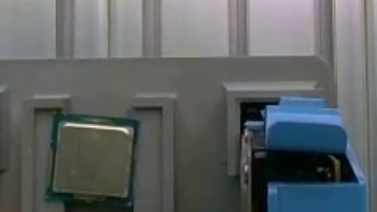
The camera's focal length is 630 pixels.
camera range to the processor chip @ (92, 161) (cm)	26.5
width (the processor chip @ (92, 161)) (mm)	34
